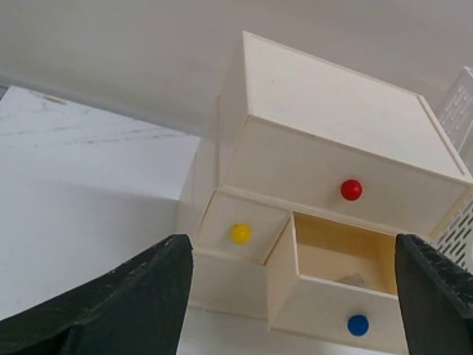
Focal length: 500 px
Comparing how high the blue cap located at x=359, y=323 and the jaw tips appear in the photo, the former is lower.
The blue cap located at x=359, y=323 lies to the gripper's right.
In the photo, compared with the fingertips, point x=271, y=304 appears lower.
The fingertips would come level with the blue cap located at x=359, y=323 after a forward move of 10 cm.
